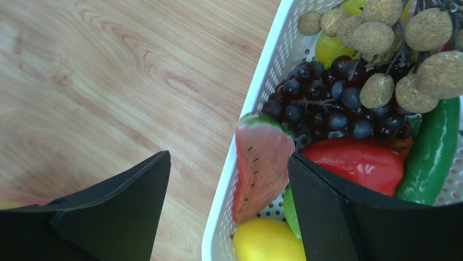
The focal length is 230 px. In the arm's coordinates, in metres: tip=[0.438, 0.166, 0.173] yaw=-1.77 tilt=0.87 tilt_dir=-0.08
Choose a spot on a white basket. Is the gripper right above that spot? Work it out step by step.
White basket: pixel (260, 87)
Going straight down, the gripper lands at: (235, 149)
Error right in the picture ~ 0.020 m
Error up in the picture ~ 0.053 m
Picture right, in the arm's axes = (cos(yaw), sin(yaw)) = (cos(-1.77), sin(-1.77)) = (-0.198, -0.980)
Picture up, in the arm's axes = (-sin(yaw), cos(yaw)) = (0.980, -0.198)
Move = error right * picture right + error up * picture up = 0.020 * (-0.198, -0.980) + 0.053 * (0.980, -0.198) = (0.048, -0.030) m
Goal = tip + move = (0.438, 0.166) + (0.048, -0.030) = (0.486, 0.136) m
Length of the move = sqrt(0.048**2 + (-0.030)**2) = 0.057 m
Lined up (within 0.02 m)? 0.057 >= 0.02, so no
